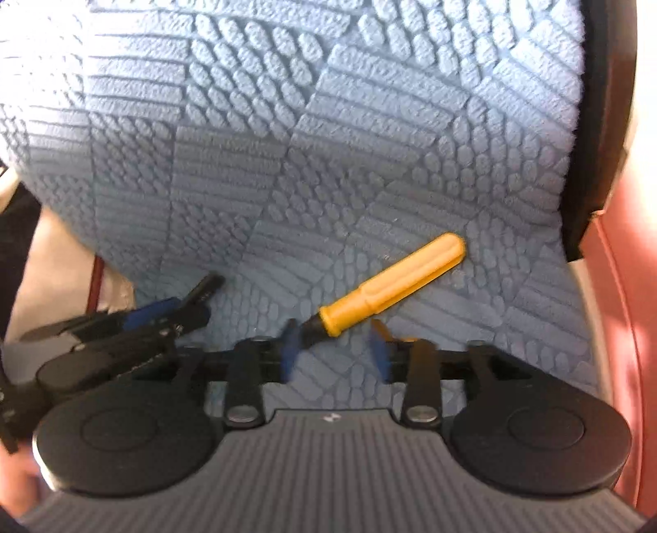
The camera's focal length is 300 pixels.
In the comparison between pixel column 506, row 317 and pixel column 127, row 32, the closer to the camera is pixel column 127, row 32.
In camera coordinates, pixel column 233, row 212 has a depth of 19.3 centimetres.
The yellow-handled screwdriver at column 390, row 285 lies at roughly 16.0 centimetres from the camera.
